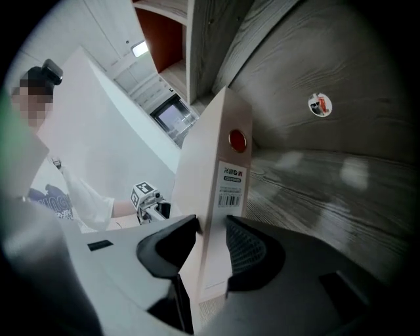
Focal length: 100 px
distance camera the thin spine panel at pixel (220,196)
In inches, please. Roughly is fine. Reply in plain English. Answer: 4 in, roughly.
Tell me which of the point at (213,258) and the point at (261,152) sits nearer to the lens. Reply in plain English. Answer: The point at (213,258) is closer.
What's the camera's distance to the point at (251,95) in inches? Roughly is fine. Reply in plain English. Answer: Looks like 10 in.
how far away is the point at (143,190) from the camera in this shot
In inches, please. Roughly is fine. Reply in plain English. Answer: 12 in or so.
Give an estimate of the distance between the point at (251,95) and the thin spine panel at pixel (220,196). In inches, please. Roughly is fine. Reply in plain English. Answer: About 12 in.
